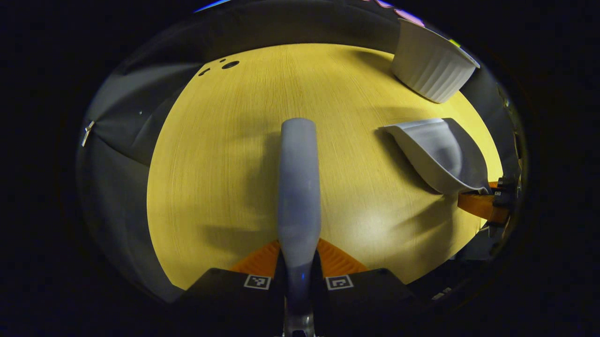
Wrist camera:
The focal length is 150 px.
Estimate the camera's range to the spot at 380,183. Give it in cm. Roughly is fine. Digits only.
17
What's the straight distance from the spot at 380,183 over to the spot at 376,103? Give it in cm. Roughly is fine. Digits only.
16
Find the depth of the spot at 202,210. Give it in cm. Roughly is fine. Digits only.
17
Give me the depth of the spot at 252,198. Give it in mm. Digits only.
172
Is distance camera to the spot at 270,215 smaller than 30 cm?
Yes.
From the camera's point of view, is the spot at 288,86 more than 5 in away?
Yes.
